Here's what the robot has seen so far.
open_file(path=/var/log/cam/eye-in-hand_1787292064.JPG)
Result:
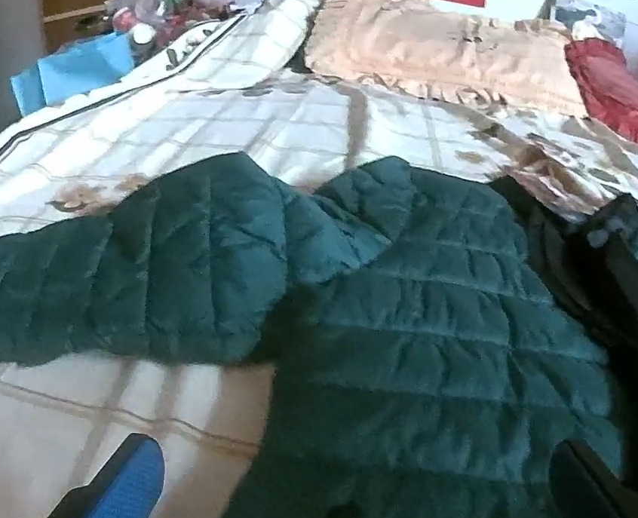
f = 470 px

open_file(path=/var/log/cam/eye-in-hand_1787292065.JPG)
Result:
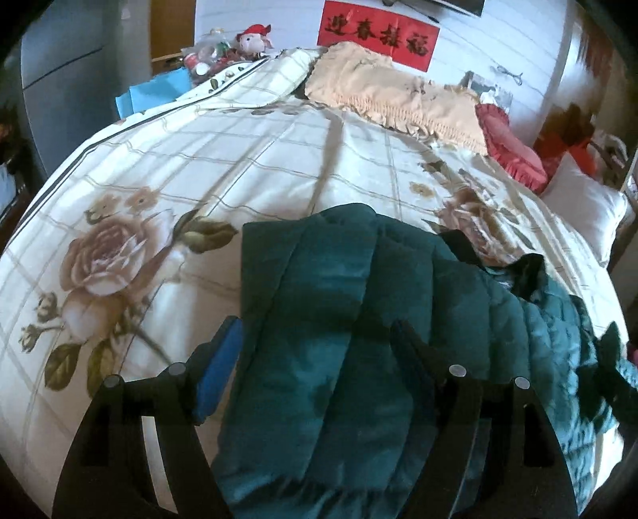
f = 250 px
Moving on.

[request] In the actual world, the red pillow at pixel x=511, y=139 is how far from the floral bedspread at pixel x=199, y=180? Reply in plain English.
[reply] Straight line: 100.0 centimetres.
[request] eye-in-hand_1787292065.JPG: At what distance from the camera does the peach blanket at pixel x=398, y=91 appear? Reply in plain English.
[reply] I'd estimate 62.7 centimetres.
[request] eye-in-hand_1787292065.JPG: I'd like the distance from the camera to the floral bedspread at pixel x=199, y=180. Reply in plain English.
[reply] The floral bedspread at pixel x=199, y=180 sits about 28.4 centimetres away.
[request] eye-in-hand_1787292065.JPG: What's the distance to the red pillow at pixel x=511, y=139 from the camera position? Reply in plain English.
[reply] Approximately 61.1 centimetres.
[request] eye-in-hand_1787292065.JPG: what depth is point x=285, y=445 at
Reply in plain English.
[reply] 9.8 centimetres.
